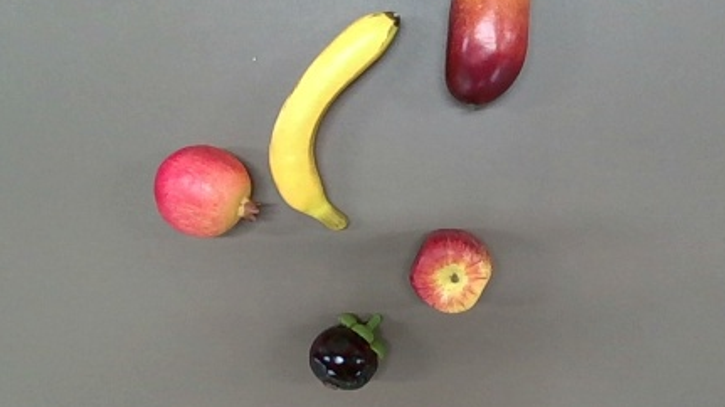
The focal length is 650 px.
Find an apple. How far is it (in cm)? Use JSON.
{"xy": [451, 269], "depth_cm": 53.7}
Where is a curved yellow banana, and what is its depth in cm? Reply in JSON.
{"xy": [364, 39], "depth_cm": 52.5}
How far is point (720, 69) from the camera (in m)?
0.55
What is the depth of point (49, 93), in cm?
57.5
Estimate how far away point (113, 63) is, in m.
0.57
